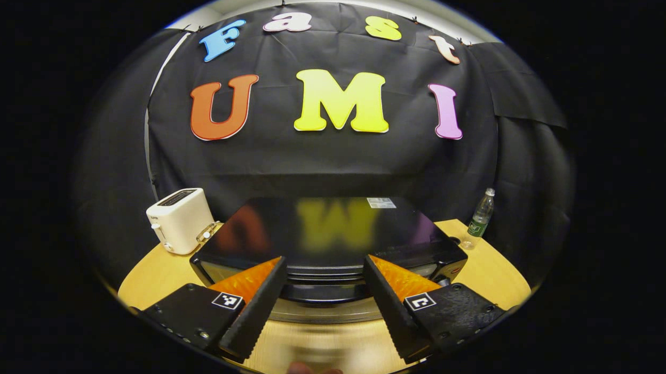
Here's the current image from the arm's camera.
Relative to the camera, the black electric oven at (325,229) sits at a depth of 20.9 centimetres.
The depth of pixel (419,193) is 63.1 centimetres.
Comparing pixel (464,138) with pixel (411,241), the nearer to the camera is pixel (411,241).
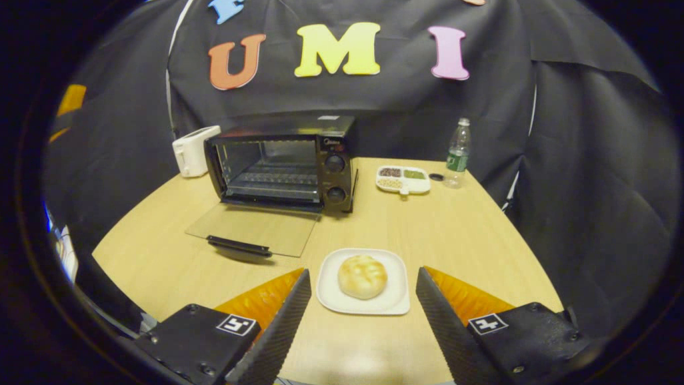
Relative to the camera, the bun at (362,276) sits at a depth of 28.0 centimetres.
The depth of the table at (467,231) is 39.2 centimetres.
Comparing the white plate at (393,301) with the electric oven at (284,161), the nearer to the camera is the white plate.
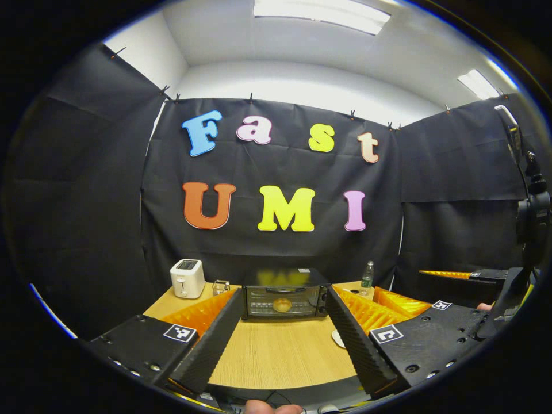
Relative to the camera, the toaster at (187,279) sits at a depth of 66.8 centimetres.
The depth of pixel (330,210) is 112.3 centimetres.
Comparing the food at (282,305) with the bottle at (367,275), the nearer to the camera is the food.
